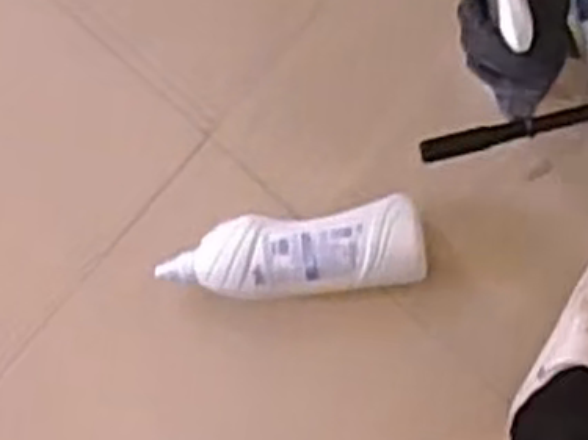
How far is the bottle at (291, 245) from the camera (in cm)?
126.0
